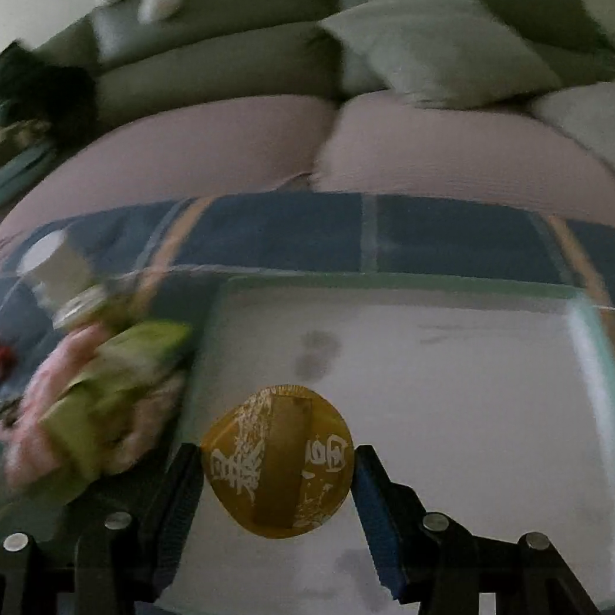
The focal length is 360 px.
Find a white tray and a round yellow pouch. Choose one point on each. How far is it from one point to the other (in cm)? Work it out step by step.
White tray: pixel (472, 402), depth ≈ 20.2 cm
Round yellow pouch: pixel (278, 466), depth ≈ 10.5 cm
Gap across the image ≈ 12.4 cm
Depth gap = 20.2 - 10.5 = 9.7 cm
Distance = sqrt(gap across the image^2 + depth gap^2) = sqrt(12.4^2 + 9.7^2) = 15.7 cm
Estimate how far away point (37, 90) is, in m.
0.693
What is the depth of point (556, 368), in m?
0.199
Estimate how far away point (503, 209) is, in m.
0.315
